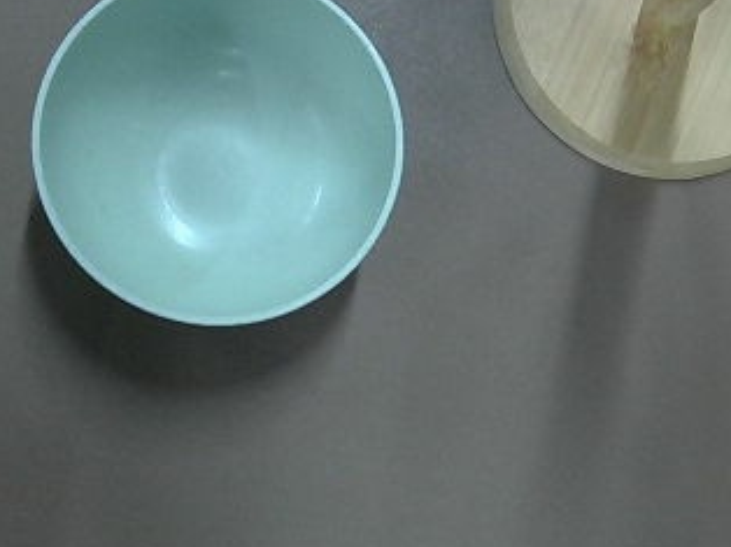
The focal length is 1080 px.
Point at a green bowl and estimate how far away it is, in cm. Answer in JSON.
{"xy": [219, 129], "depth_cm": 43.8}
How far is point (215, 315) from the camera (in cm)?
39.3
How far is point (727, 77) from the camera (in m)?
0.456
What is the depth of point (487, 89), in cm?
45.9
